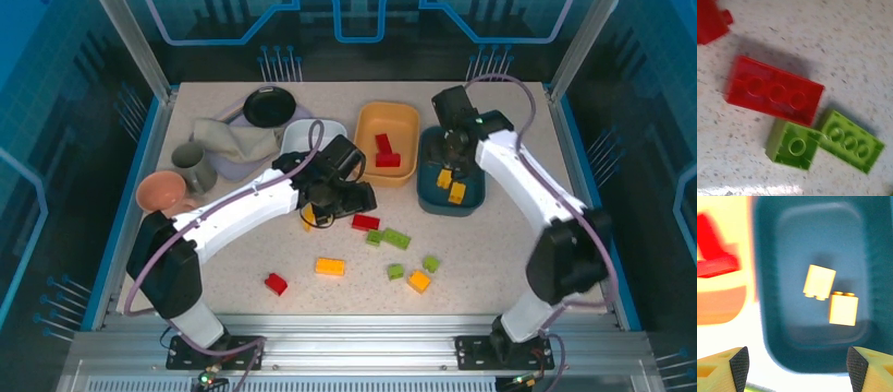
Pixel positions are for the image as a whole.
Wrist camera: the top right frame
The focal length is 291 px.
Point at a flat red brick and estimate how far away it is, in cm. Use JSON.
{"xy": [774, 92], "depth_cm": 19.6}
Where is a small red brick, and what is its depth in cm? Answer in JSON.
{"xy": [700, 9], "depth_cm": 14.8}
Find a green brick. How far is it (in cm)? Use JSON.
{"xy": [792, 144], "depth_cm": 21.3}
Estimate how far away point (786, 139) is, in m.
0.21
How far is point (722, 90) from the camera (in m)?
0.20
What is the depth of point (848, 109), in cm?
24.6
